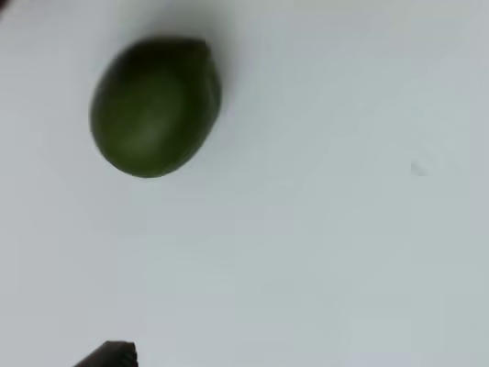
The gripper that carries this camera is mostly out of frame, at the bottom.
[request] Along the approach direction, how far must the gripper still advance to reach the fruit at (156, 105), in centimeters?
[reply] approximately 13.7 cm
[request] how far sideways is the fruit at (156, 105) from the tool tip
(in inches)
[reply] 2.5 in to the left
